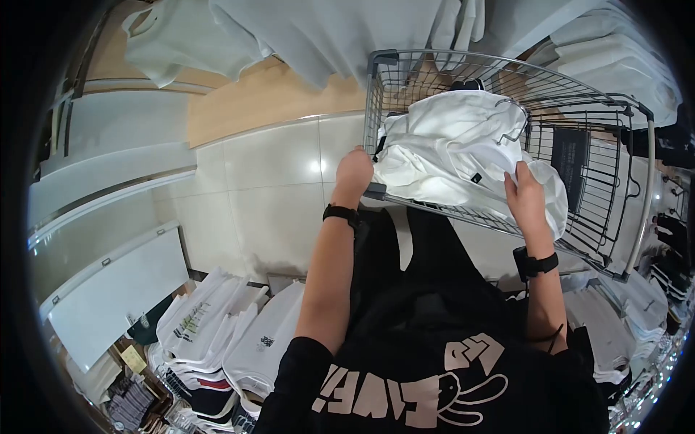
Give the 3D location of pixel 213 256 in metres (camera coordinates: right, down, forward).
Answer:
(-1.434, 0.304, 1.709)

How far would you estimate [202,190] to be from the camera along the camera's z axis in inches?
59.67

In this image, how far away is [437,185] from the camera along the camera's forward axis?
54.2 centimetres

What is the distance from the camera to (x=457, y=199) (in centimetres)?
54.6

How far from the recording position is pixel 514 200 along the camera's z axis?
0.32 m

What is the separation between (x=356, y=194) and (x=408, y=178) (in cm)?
17.8

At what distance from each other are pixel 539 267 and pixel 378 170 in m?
0.43

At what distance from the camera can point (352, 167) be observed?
1.470 ft

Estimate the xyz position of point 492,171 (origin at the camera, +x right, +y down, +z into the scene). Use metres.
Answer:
(0.360, -0.150, 0.555)

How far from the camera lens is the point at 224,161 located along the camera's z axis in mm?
1389

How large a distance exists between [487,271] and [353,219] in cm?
135.7

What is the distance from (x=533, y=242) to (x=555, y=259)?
0.198 feet

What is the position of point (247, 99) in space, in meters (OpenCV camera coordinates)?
(-0.760, -0.795, 1.108)

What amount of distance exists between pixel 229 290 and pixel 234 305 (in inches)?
5.00

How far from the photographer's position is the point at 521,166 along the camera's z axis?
312mm

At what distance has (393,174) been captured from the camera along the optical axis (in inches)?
21.20

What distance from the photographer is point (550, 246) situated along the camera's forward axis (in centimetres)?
29.4

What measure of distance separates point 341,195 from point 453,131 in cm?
34.3
